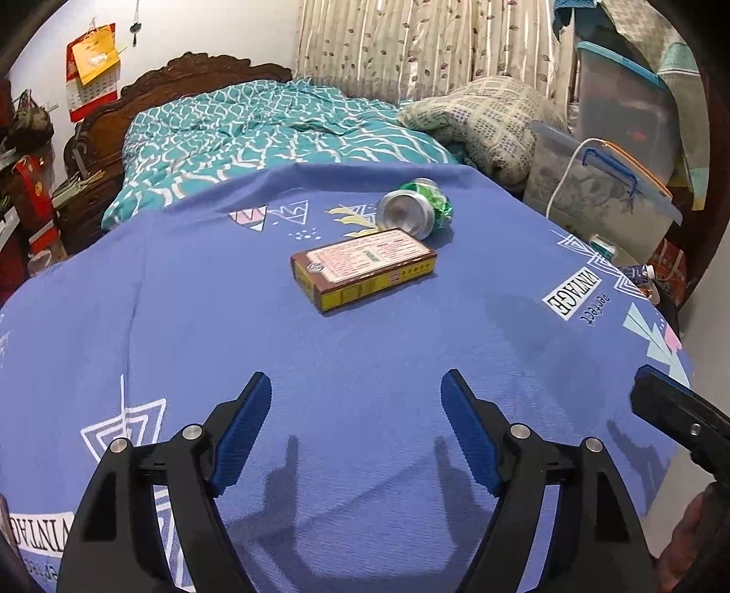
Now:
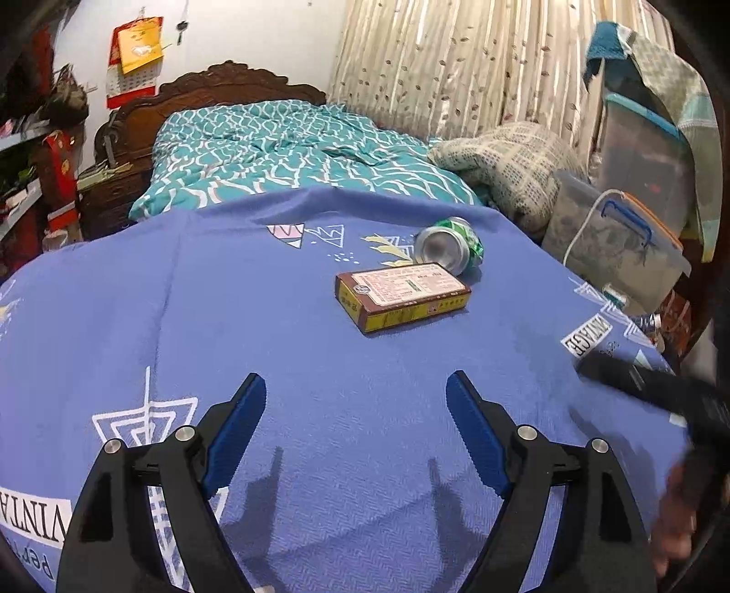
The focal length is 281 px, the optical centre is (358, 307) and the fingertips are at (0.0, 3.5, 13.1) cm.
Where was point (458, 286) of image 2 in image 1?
[421, 251]
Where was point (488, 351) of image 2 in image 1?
[461, 319]
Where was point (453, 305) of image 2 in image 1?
[418, 271]
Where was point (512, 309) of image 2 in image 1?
[487, 268]
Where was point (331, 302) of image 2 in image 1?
[290, 284]
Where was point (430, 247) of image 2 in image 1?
[391, 212]
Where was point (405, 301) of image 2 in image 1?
[361, 274]
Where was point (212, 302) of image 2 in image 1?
[176, 302]
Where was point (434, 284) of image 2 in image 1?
[395, 252]
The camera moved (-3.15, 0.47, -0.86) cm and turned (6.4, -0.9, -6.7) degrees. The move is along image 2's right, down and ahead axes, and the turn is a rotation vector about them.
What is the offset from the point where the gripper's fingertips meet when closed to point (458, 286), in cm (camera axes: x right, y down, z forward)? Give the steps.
In image 1: (421, 251)
Lens distortion: too large to triangulate
Estimated depth ≈ 26.5 cm
Right of the camera ≈ 9.9 cm
Down from the camera ≈ -2.1 cm
Offset = (right, down, depth) - fingertips = (9.9, -2.1, 26.5) - (0.0, 3.5, 13.1) = (9.9, -5.6, 13.4) cm
Between the fingers? no
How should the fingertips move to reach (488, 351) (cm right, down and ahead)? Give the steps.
In image 1: (461, 319)
Lens distortion: too large to triangulate
Estimated depth ≈ 22.9 cm
Right of the camera ≈ 11.6 cm
Down from the camera ≈ 4.0 cm
Offset = (right, down, depth) - fingertips = (11.6, 4.0, 22.9) - (0.0, 3.5, 13.1) = (11.6, 0.5, 9.8) cm
Between the fingers? no
